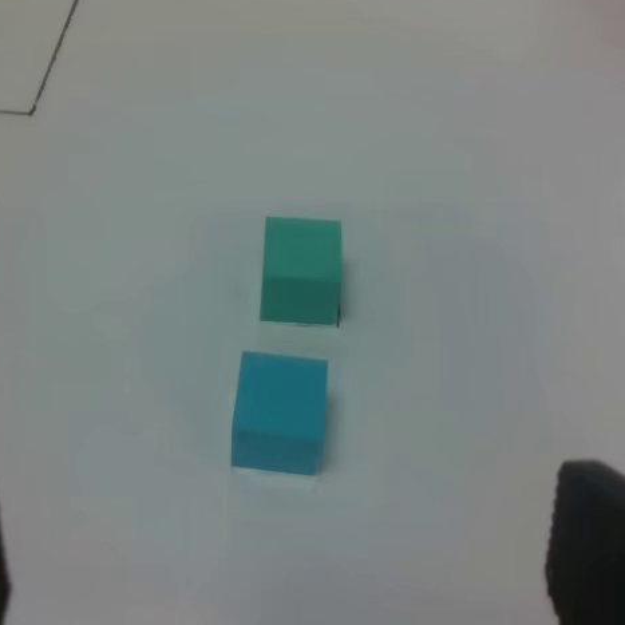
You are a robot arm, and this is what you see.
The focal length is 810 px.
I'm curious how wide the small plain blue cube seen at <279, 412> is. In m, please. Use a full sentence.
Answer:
The real width of the small plain blue cube seen at <279, 412> is roughly 0.04 metres.
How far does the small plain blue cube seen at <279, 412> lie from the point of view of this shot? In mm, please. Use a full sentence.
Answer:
From where the picture was taken, the small plain blue cube seen at <279, 412> is about 358 millimetres away.
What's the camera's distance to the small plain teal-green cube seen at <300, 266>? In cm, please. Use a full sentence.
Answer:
The depth of the small plain teal-green cube seen at <300, 266> is 41 centimetres.
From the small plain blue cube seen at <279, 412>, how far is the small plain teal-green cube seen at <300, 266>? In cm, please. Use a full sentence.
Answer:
From the small plain blue cube seen at <279, 412> to the small plain teal-green cube seen at <300, 266> it is 9 centimetres.
